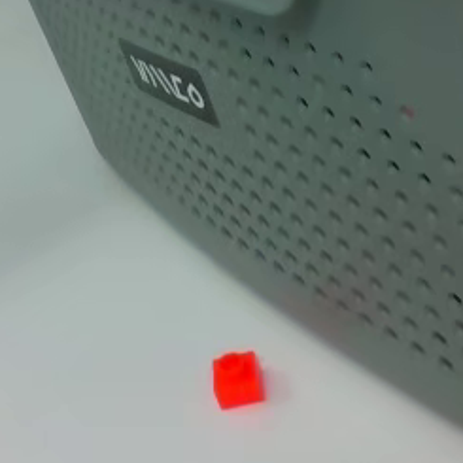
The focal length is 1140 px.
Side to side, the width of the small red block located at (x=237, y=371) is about 16 mm.
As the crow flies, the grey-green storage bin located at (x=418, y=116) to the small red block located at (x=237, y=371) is 156 mm.
